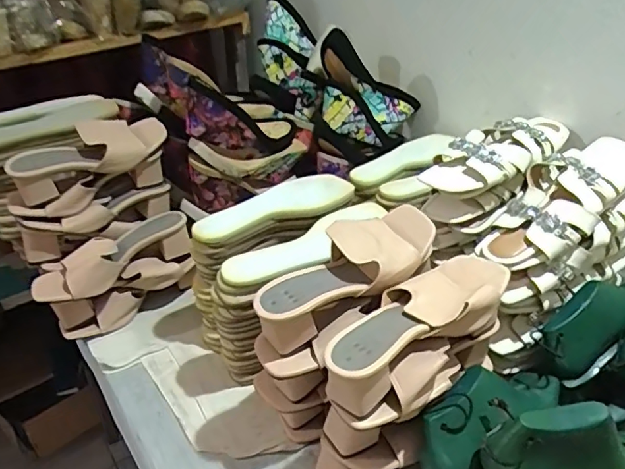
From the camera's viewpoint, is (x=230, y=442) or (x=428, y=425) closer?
(x=428, y=425)

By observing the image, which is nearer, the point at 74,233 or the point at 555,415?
the point at 555,415

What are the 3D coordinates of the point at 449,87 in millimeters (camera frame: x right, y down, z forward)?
(239, -257, 920)

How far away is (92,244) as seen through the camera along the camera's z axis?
0.78 m

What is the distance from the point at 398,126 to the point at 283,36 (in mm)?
280

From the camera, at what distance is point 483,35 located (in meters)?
0.85

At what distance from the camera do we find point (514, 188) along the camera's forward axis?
721mm

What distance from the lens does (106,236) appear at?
811 mm

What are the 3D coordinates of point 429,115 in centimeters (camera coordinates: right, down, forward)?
(22.4, -22.8, 100.7)

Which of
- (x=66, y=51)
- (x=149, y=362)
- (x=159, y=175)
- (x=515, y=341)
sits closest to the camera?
(x=515, y=341)

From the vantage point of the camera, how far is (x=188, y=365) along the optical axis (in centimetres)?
77.0

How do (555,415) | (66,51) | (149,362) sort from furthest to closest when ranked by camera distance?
1. (66,51)
2. (149,362)
3. (555,415)

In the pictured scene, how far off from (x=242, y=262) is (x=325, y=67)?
42.9 centimetres

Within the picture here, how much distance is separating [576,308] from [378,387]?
319mm

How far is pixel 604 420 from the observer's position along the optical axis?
1.677 feet

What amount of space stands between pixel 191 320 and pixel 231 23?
0.73m

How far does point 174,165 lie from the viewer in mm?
906

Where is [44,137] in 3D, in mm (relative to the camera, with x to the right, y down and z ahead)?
(-398, -143, 780)

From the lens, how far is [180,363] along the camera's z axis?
77.6 centimetres

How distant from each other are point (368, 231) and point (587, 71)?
0.41m

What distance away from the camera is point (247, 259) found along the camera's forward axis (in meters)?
0.64

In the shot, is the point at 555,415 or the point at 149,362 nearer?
the point at 555,415

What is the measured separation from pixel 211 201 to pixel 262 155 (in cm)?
11.9
